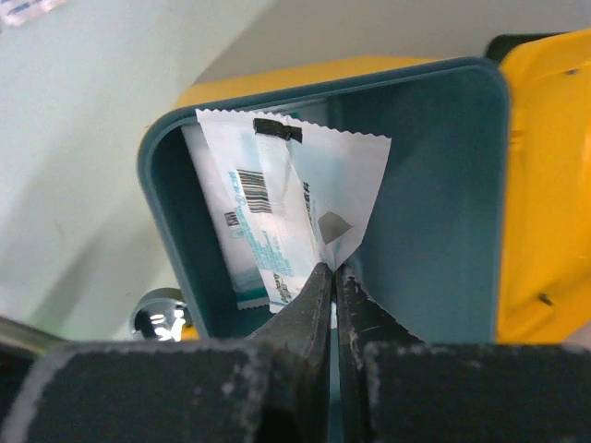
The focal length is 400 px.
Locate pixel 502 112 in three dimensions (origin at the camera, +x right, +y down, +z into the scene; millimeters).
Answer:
(92, -49, 168)

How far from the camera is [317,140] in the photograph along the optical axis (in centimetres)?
11.0

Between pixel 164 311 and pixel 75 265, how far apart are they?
0.132m

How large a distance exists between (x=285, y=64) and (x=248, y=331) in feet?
0.570

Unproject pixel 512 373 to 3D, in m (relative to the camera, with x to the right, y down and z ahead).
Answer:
(0.018, 0.013, 0.031)

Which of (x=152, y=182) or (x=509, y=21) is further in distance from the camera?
(x=509, y=21)

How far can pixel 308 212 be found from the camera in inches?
5.08

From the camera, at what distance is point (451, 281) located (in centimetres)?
23.1

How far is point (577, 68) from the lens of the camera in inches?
8.45

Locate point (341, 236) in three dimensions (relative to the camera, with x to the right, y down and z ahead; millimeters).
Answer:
(15, 5, 131)

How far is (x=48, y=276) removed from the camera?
29.5 centimetres

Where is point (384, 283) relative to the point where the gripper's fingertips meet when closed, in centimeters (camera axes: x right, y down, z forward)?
(3.6, 1.8, 7.3)

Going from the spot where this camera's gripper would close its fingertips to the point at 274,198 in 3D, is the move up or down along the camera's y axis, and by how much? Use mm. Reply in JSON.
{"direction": "up", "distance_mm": 25}

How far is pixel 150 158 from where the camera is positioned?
5.86 inches

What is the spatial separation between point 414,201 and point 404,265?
38 millimetres

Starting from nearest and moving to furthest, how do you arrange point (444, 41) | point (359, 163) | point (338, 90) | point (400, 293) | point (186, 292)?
1. point (359, 163)
2. point (338, 90)
3. point (186, 292)
4. point (400, 293)
5. point (444, 41)

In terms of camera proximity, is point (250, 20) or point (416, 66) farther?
point (250, 20)

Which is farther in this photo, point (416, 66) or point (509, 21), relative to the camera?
point (509, 21)

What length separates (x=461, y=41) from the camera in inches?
11.02

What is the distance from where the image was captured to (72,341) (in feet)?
1.050

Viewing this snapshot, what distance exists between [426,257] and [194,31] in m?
0.195

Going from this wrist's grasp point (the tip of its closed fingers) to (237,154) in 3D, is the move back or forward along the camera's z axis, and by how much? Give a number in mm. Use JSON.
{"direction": "back", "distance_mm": 26}

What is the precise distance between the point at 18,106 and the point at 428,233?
24.9 centimetres

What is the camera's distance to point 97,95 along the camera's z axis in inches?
9.99

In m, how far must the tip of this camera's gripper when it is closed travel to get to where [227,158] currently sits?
0.056

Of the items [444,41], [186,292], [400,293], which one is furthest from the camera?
[444,41]

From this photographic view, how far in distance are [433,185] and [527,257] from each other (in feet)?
0.401
